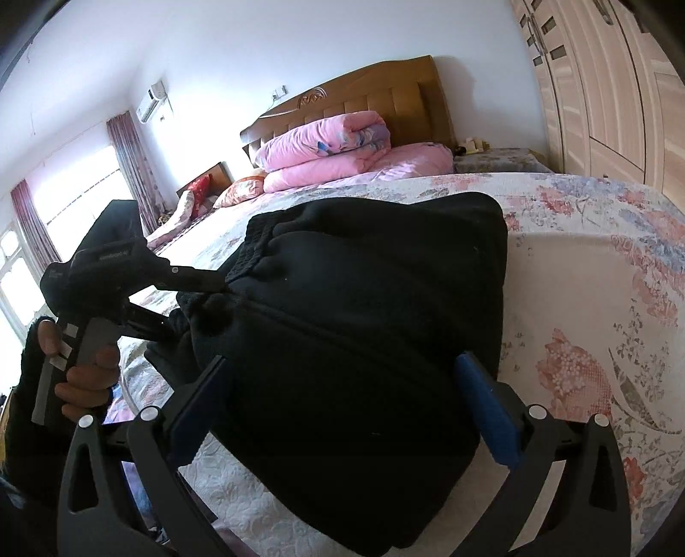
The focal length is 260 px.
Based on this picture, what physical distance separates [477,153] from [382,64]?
2.671 ft

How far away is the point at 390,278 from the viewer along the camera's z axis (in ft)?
0.504

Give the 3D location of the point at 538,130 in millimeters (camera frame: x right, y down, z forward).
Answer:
(1172, -922, 1064)

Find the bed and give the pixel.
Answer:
[599, 265]

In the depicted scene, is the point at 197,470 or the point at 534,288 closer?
the point at 197,470

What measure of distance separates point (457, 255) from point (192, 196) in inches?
128.14

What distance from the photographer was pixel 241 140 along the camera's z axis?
2.077 m

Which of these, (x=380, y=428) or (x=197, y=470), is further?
(x=197, y=470)

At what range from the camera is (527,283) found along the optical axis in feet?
0.616

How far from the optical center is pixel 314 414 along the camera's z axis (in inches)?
4.20

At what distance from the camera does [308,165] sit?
48.77 inches

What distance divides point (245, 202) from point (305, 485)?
1761mm

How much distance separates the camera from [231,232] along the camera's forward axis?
64.5cm

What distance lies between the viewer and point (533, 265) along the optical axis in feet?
0.653

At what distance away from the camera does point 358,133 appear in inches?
44.06

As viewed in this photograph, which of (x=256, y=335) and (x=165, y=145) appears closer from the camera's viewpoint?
(x=256, y=335)

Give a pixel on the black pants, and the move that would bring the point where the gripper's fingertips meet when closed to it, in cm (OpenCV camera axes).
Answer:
(363, 334), offset (0.8, -1.2, -0.4)

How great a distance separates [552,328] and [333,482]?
173 millimetres

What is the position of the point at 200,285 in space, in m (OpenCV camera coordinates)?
(-0.106, 0.001, 0.174)
